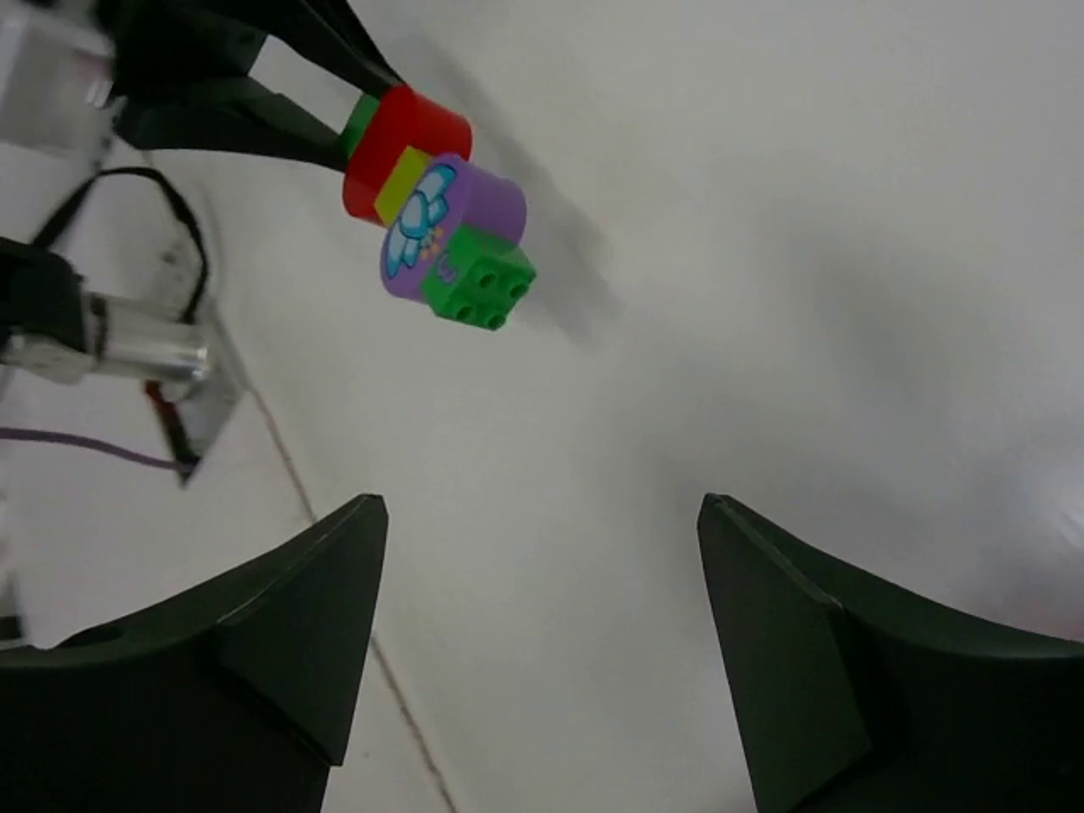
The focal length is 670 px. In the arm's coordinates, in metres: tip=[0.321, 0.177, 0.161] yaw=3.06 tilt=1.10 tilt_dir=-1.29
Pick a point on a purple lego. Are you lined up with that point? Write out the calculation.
Purple lego: at (453, 195)
Going straight down, the gripper lands at: (775, 505)
Error right in the picture ≈ -0.080 m
Error up in the picture ≈ 0.118 m
Picture right, in the arm's axes = (cos(yaw), sin(yaw)) = (cos(3.06), sin(3.06)) = (-0.997, 0.082)
Picture up, in the arm's axes = (-sin(yaw), cos(yaw)) = (-0.082, -0.997)
Move = error right * picture right + error up * picture up = -0.080 * (-0.997, 0.082) + 0.118 * (-0.082, -0.997) = (0.070, -0.124) m
New position = tip + move = (0.321, 0.177) + (0.070, -0.124) = (0.391, 0.053) m
Distance to move = sqrt(0.070^2 + (-0.124)^2) = 0.142 m
Lined up (within 0.02 m)? 0.142 >= 0.02, so no
